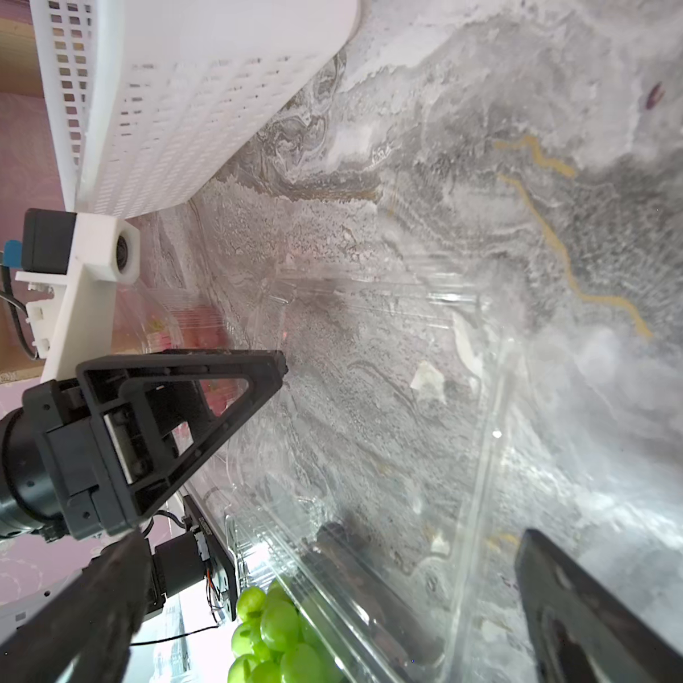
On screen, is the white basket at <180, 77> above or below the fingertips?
above
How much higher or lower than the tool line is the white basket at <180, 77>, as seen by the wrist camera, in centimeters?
up: 10.6
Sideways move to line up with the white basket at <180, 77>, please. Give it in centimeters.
left: 6.3
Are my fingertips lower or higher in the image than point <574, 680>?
higher
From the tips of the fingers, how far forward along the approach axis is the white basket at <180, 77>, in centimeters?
12.5
